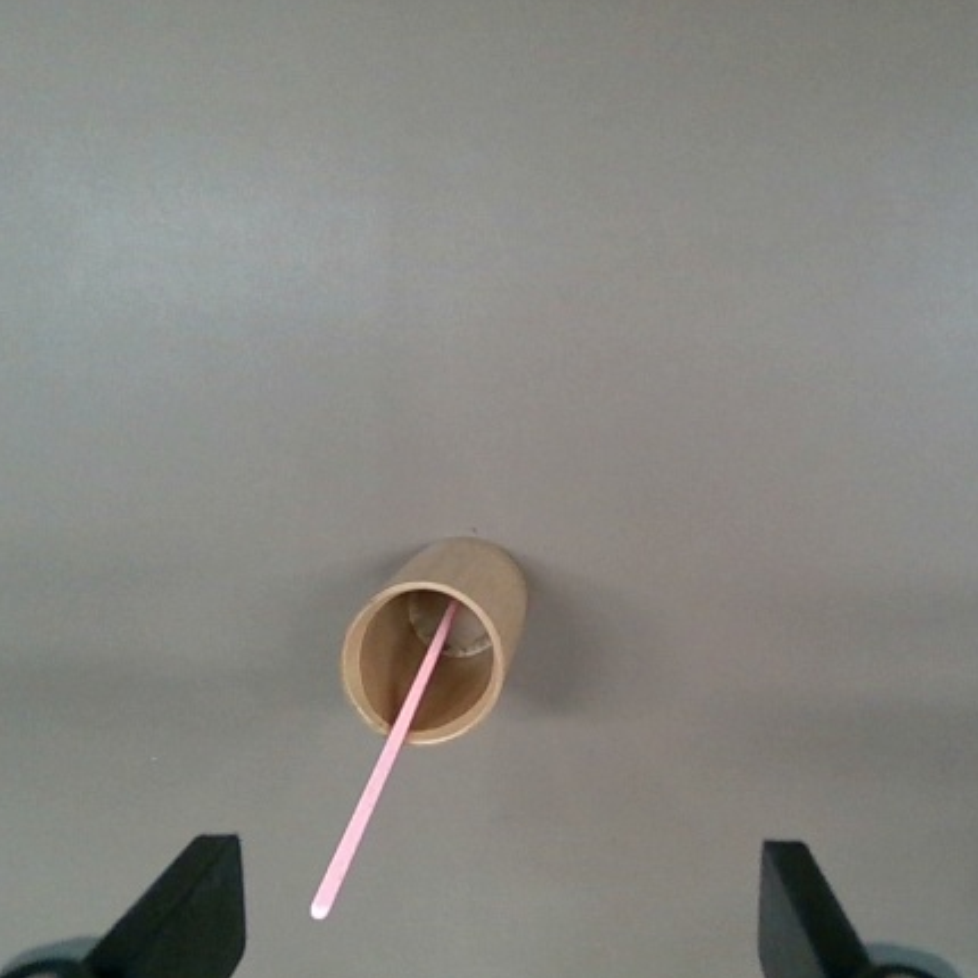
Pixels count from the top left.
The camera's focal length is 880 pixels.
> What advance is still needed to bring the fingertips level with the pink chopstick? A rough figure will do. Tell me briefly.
About 197 mm.
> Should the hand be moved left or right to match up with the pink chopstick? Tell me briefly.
Left, that's it.
